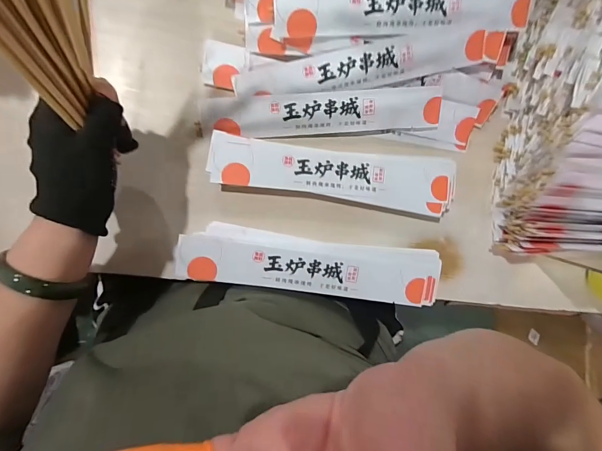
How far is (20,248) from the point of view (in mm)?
265

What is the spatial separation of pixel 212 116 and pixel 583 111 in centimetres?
37.5

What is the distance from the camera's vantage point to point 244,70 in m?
0.37

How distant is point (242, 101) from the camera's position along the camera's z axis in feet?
1.21

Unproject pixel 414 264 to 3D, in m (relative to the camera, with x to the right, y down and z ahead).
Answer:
(0.133, 0.047, 0.391)

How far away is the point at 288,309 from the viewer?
0.36 m

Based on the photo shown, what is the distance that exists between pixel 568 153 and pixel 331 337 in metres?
0.31

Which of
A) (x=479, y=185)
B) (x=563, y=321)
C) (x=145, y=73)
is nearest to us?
(x=145, y=73)

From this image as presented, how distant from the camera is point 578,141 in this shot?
32.7 centimetres

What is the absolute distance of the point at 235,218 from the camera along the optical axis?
15.21 inches

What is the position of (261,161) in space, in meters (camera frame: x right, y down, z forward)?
(-0.044, -0.072, 0.372)

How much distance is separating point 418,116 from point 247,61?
206 millimetres

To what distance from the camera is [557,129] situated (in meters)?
0.34

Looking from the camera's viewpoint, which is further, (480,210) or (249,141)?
(480,210)

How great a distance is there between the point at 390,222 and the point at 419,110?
0.14m

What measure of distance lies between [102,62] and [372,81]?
11.52 inches

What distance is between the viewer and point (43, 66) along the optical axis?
231 millimetres

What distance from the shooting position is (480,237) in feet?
1.42

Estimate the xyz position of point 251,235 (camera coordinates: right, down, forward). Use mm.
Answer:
(-55, 12, 371)

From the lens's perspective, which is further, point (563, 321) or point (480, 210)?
point (563, 321)

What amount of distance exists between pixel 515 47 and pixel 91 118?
0.48 meters

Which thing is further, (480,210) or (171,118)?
(480,210)

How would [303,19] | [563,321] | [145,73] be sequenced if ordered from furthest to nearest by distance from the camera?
1. [563,321]
2. [145,73]
3. [303,19]
